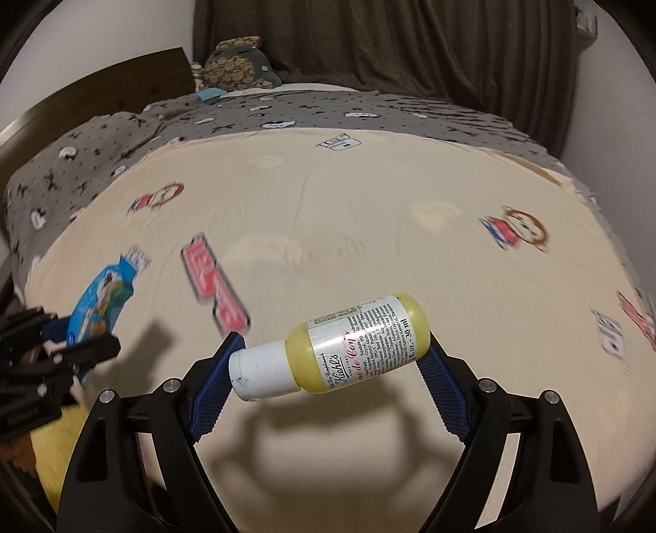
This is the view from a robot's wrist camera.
Work out how far the surface at 243,160 is from the camera's viewpoint. Give it in cm. Answer in JSON. Answer: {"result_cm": 42.3}
How far is the surface at 280,161 to the surface at 243,160, in cm? Answer in JSON. Answer: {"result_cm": 8.2}
In this picture, how far from the camera is the surface at 205,317, in cm? Answer in JSON. Answer: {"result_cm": 19.8}
How far from the surface at 352,127 is the surface at 404,93, in cm? Answer in JSON. Answer: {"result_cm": 92.3}
Distance of the surface at 404,93 from the lens, in cm? Answer in JSON. Answer: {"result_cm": 108.8}
Please estimate how far the surface at 389,220 lies from the surface at 205,317. Give it in cm. Answer in JSON. Answer: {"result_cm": 21.6}
How far off is the surface at 389,220 from whoever took this picture, in cm? Answer in JSON. Answer: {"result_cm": 27.8}
